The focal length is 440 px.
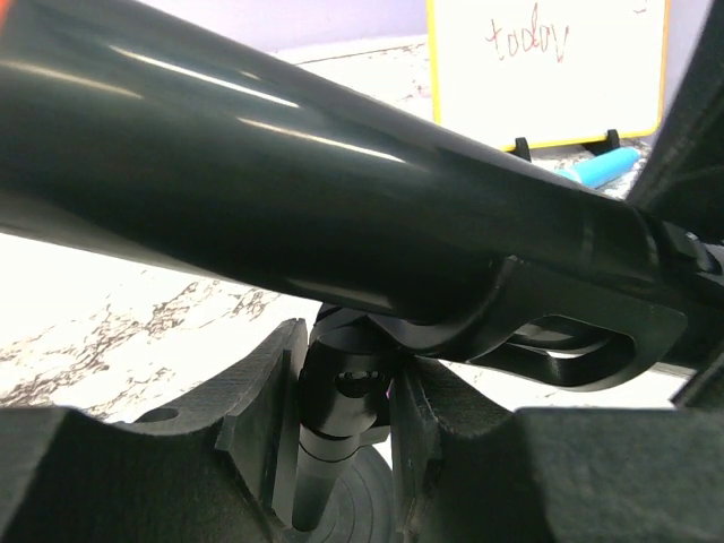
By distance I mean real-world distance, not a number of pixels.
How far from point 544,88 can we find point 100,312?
50.1 centimetres

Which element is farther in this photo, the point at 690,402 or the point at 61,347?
the point at 61,347

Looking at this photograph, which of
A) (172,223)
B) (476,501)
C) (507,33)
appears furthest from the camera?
(507,33)

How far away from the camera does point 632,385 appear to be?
13.40 inches

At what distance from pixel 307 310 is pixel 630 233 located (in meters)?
0.27

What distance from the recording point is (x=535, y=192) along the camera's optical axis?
3.09 inches

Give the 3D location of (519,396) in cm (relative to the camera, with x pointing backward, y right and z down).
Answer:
(-31.8, 11.1, 8.6)

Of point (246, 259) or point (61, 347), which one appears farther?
point (61, 347)

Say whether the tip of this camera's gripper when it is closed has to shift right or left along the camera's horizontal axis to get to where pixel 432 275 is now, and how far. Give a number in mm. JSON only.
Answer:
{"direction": "right", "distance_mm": 18}

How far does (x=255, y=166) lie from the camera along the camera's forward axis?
0.214 feet

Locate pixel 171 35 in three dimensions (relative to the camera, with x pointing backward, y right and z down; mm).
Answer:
(-62, -28, -34)

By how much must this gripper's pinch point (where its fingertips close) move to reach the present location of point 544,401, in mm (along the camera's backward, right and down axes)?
(-170, 136, 71)

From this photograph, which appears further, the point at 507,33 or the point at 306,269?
the point at 507,33

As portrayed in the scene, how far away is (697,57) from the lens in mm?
107

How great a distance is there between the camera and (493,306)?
73 mm

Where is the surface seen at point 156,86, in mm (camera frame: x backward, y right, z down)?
(-60, -28, -26)

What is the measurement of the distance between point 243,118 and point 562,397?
12.83 inches

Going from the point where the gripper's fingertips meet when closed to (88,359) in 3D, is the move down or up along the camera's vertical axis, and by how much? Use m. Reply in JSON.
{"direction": "down", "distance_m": 0.034}

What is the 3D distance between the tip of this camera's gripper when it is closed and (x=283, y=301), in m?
0.20

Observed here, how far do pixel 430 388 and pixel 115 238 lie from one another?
2.42 inches

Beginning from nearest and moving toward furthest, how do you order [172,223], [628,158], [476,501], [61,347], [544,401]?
[476,501] → [172,223] → [61,347] → [544,401] → [628,158]

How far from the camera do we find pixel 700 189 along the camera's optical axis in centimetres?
11.4

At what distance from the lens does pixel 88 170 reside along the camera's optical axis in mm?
61

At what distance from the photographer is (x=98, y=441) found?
1.29 inches

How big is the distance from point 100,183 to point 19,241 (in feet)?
1.17

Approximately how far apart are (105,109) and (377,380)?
0.218 feet

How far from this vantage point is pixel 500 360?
98mm
